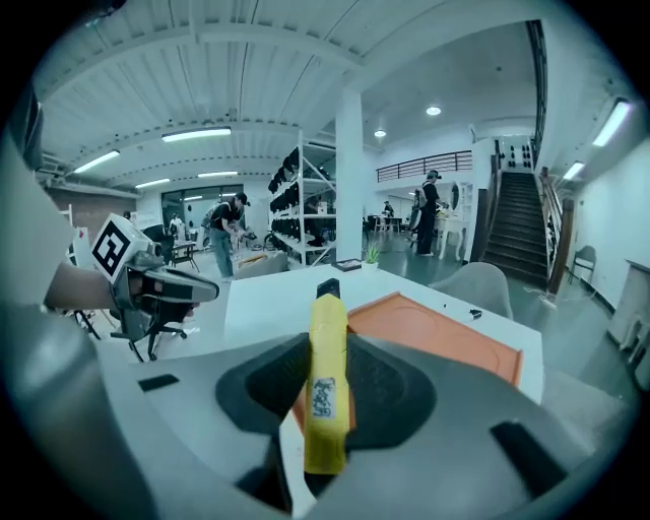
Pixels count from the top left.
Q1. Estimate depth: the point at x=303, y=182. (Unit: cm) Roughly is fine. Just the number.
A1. 174

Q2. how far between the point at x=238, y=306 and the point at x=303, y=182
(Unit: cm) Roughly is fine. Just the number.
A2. 173

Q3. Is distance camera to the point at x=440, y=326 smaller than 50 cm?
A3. yes

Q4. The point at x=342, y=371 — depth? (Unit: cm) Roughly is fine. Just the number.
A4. 9

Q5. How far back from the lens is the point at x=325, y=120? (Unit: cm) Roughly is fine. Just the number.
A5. 206

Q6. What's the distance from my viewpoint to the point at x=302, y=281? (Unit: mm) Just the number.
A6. 568

